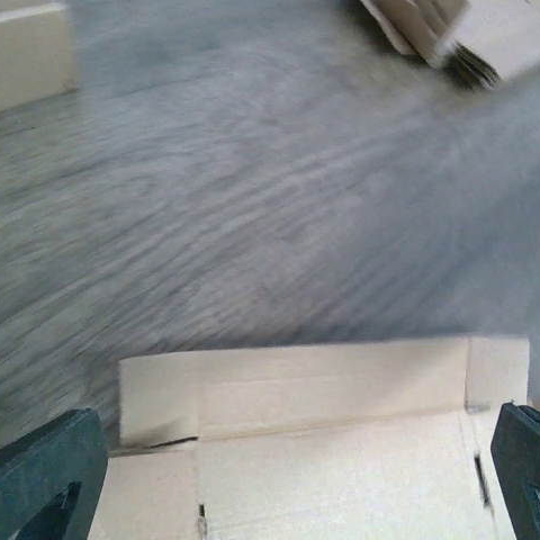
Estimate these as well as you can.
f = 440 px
Sideways adjustment for the paper box at (x=331, y=441)? Answer: 0.019 metres right
Using the camera on my hand, how far up or down is the paper box at (x=331, y=441) from where I point? Answer: 0.127 metres down
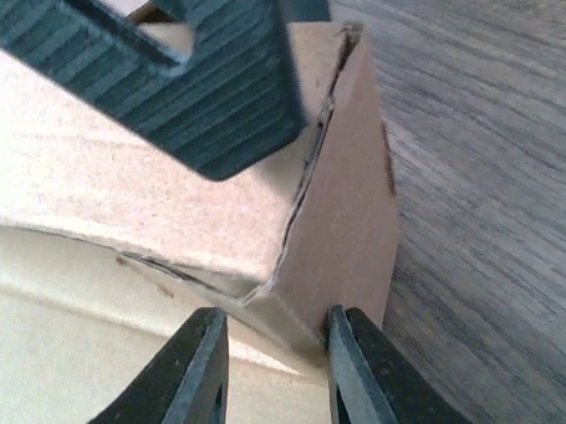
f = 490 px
Sideways adjustment for the box at (x=291, y=239)? Answer: 0.002 metres right
Using the camera on my hand, how far up or down is the box at (x=291, y=239) from where I point? Answer: 0.031 metres up
